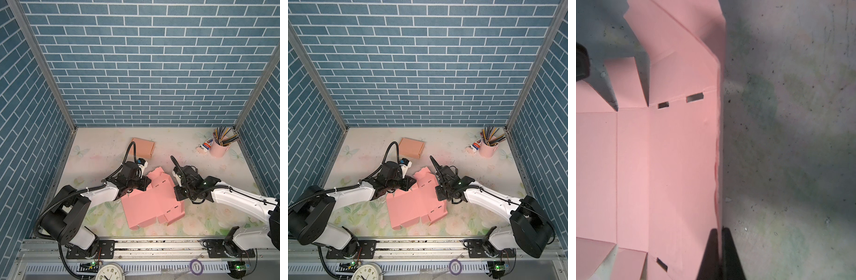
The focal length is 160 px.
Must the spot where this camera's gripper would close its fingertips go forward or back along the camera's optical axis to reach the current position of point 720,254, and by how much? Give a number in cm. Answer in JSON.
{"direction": "back", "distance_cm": 2.1}

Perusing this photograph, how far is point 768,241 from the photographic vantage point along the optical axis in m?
0.15

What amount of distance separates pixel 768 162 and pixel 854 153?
2.91 inches

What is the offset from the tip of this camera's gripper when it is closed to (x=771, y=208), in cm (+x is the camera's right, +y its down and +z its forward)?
(5.3, 0.7, 5.6)

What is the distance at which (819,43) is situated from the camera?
14.6 centimetres

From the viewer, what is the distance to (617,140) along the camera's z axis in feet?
0.57

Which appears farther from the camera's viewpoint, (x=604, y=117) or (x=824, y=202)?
(x=604, y=117)

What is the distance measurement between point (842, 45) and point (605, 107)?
0.24 metres

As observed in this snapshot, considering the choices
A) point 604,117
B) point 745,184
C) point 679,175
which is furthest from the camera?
point 604,117

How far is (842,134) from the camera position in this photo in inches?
5.50

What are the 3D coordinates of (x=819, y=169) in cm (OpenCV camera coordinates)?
(9.5, 2.5, 14.2)

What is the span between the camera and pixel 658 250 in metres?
0.15

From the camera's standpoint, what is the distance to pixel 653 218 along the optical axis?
15.8cm

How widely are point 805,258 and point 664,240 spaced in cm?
13.1

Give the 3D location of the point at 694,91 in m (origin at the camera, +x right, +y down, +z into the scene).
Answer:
(-0.016, -0.034, 0.123)

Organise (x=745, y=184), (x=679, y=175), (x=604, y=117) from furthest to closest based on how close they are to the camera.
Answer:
(x=604, y=117), (x=745, y=184), (x=679, y=175)

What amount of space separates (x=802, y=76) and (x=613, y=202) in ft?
0.75

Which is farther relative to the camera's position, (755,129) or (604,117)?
(604,117)

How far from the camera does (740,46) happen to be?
0.16 metres

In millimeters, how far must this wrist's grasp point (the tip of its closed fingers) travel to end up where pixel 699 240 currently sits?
26

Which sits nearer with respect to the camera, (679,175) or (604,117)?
(679,175)

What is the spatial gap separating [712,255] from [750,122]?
112 mm

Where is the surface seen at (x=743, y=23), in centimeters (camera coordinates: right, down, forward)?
(2.7, -10.6, 15.9)

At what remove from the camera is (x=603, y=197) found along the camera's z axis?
0.18m

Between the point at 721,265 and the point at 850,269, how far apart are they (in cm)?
14.8

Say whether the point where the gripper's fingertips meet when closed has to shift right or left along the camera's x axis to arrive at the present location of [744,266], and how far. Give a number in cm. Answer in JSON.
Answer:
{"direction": "right", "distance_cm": 2.8}

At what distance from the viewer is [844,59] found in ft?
0.46
